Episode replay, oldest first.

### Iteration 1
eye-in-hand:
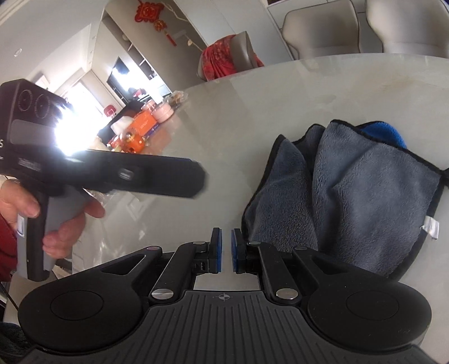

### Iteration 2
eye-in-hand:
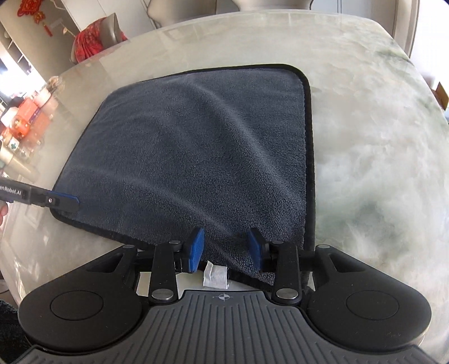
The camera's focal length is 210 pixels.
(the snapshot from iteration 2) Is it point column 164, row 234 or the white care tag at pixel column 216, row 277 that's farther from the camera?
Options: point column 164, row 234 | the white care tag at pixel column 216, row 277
point column 164, row 234

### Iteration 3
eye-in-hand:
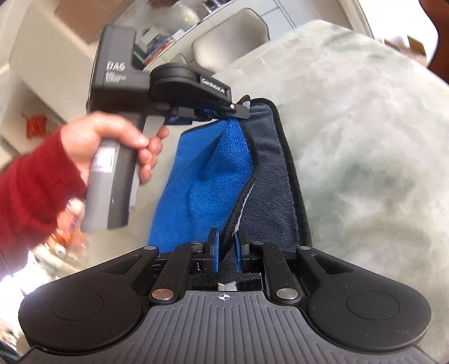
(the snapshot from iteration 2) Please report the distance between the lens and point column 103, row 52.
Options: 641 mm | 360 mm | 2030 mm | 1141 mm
641 mm
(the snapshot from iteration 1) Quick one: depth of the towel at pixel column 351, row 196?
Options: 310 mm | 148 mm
148 mm
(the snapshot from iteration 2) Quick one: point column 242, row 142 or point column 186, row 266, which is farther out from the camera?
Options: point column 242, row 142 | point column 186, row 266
point column 242, row 142
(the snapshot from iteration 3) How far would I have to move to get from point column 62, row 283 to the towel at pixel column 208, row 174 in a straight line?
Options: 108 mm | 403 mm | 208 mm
208 mm
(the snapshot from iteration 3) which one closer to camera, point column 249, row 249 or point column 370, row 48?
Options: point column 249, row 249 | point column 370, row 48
point column 249, row 249
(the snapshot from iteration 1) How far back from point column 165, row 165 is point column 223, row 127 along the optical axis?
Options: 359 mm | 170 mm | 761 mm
359 mm
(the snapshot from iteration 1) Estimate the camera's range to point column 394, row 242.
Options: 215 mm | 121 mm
121 mm
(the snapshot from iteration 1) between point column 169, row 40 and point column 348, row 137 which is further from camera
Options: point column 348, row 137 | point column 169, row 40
point column 169, row 40
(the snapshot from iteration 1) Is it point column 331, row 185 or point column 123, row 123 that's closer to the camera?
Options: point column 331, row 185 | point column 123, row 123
point column 331, row 185
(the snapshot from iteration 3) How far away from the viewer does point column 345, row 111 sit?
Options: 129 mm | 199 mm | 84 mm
199 mm
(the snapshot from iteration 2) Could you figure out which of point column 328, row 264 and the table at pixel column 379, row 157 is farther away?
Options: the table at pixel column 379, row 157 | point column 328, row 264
the table at pixel column 379, row 157
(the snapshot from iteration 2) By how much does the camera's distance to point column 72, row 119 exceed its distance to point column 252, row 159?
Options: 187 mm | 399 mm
187 mm
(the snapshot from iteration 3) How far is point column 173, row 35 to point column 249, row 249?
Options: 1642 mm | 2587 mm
1642 mm
